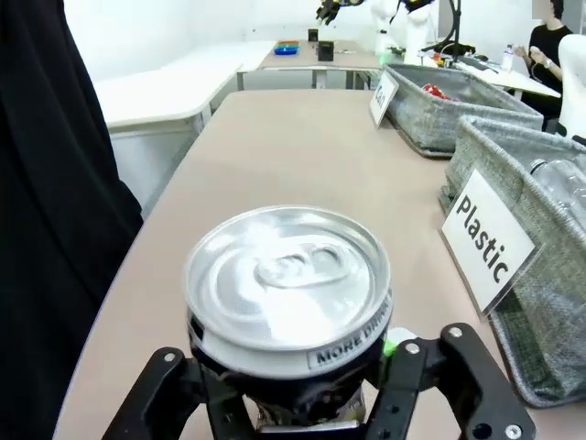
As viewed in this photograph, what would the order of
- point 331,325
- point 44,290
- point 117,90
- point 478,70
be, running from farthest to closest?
1. point 478,70
2. point 117,90
3. point 44,290
4. point 331,325

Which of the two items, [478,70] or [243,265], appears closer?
[243,265]

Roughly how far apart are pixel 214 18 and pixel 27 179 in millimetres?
3505

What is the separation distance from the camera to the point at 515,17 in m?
2.340

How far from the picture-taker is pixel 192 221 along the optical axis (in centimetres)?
34.6

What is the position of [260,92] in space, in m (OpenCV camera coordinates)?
(-0.077, -0.311, 0.735)

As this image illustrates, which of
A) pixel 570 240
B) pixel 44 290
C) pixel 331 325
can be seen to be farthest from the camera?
pixel 44 290

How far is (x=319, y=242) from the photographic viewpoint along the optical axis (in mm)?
113

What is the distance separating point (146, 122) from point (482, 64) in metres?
2.025

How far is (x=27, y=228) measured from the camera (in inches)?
8.40

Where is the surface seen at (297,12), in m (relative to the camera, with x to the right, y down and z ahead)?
(0.035, -2.129, 2.862)

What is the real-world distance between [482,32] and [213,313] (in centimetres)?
363.5

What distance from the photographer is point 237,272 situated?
0.103 meters

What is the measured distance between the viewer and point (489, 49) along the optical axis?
2593mm

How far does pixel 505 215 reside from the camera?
0.734 ft

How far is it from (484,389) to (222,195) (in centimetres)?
34.7

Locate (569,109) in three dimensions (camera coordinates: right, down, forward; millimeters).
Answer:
(616, -259, 525)

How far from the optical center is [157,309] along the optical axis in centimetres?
25.4

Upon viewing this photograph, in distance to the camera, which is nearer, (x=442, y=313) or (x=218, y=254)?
(x=218, y=254)

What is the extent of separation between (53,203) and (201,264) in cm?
23.6

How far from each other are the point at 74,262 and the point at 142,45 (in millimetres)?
2275

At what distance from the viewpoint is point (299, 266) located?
0.342 ft

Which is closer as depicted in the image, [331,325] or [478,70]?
[331,325]
